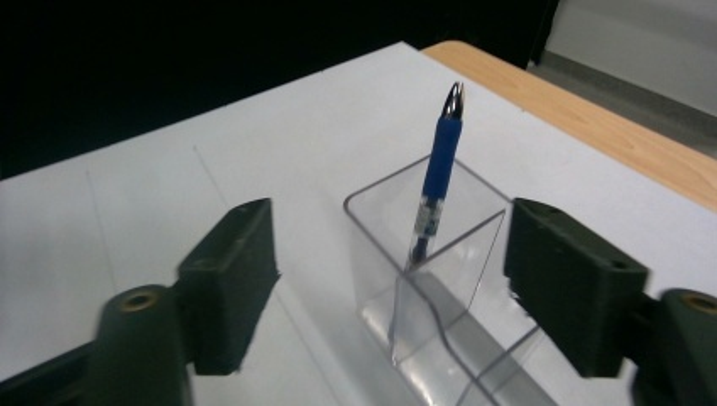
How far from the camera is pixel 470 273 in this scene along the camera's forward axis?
18.3cm

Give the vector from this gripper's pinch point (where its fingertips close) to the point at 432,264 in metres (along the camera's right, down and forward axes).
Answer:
(0.021, 0.016, 0.036)

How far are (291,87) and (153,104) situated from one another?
240 millimetres

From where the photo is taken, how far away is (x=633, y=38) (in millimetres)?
1375

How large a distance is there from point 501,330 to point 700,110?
162.7 cm

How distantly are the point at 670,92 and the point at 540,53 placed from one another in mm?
538

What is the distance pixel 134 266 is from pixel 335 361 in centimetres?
16.5

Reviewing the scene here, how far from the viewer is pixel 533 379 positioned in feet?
0.66

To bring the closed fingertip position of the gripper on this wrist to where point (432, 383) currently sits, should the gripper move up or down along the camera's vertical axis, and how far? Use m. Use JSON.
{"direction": "down", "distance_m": 0.091}

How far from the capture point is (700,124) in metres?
1.31

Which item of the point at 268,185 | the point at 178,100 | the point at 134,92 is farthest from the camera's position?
the point at 178,100

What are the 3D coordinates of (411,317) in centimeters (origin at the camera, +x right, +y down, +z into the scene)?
(2.2, 4.6, 14.7)

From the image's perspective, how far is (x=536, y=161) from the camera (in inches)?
12.62

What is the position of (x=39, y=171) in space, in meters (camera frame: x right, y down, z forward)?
(-0.296, -0.030, 0.340)

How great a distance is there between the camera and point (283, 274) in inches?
10.03

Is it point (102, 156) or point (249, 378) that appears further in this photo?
point (102, 156)

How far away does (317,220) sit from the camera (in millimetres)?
287

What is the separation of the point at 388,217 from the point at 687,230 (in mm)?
237

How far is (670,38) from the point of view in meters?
1.29

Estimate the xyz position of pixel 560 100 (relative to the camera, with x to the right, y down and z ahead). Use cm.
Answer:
(23.4, -11.8, 41.9)

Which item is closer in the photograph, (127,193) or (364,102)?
(127,193)

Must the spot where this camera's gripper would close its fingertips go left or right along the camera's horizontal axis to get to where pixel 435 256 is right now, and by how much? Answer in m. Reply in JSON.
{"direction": "right", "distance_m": 0.022}

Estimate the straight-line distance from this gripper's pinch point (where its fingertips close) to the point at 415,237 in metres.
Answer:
0.08

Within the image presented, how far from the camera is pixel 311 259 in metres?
0.26

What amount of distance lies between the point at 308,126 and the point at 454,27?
1.21m

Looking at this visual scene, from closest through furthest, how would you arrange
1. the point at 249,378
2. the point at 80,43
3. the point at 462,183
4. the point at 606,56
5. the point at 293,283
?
the point at 462,183
the point at 249,378
the point at 293,283
the point at 80,43
the point at 606,56
